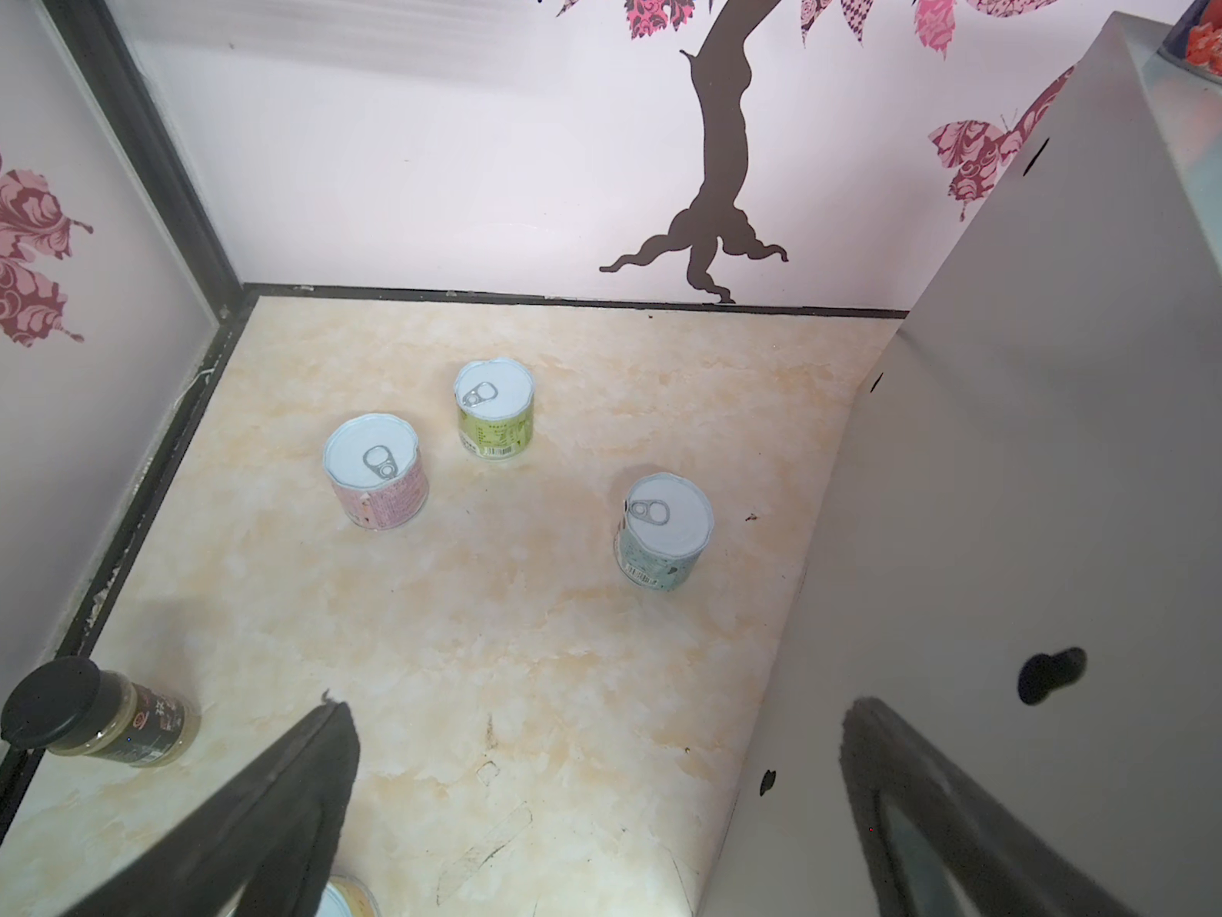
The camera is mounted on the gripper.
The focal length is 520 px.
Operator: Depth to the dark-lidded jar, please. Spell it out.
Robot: Twenty-eight centimetres
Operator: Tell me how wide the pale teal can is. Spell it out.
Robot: Seven centimetres
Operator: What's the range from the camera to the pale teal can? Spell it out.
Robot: Forty-one centimetres
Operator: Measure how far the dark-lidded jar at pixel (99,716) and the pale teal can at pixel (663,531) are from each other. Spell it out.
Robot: Thirty-six centimetres
